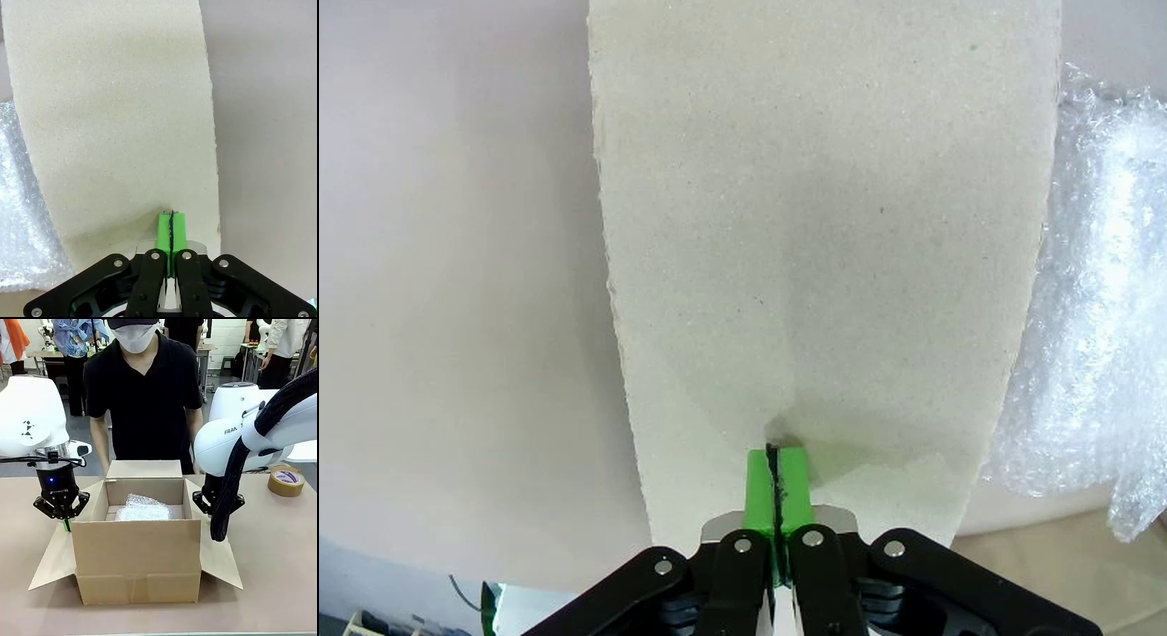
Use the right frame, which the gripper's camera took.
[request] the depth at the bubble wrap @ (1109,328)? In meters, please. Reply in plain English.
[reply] In camera coordinates, the bubble wrap @ (1109,328) has a depth of 0.220m.
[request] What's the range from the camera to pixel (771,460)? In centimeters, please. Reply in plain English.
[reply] In camera coordinates, pixel (771,460) has a depth of 13.8cm.
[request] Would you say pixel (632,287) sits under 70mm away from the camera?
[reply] no
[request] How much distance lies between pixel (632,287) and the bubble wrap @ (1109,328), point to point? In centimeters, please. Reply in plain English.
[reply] The bubble wrap @ (1109,328) lies at a distance from pixel (632,287) of about 23.9cm.
